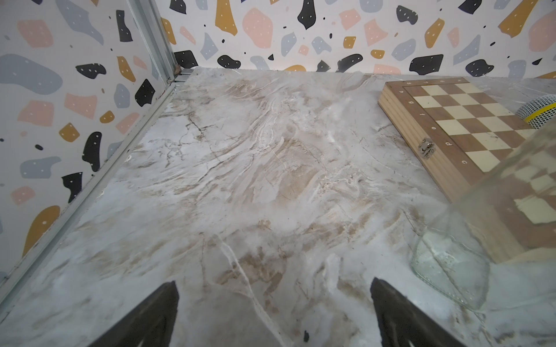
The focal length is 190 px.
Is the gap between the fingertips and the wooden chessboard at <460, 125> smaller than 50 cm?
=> yes
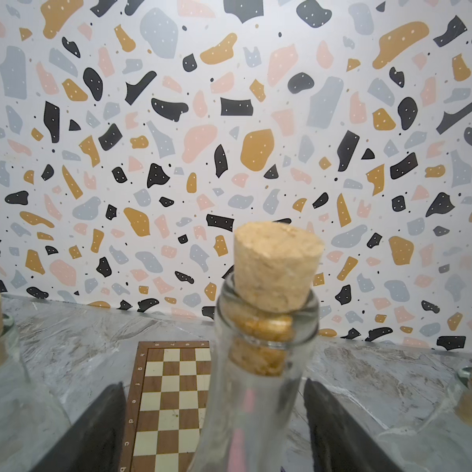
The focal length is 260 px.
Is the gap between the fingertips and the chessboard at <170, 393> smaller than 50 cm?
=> yes
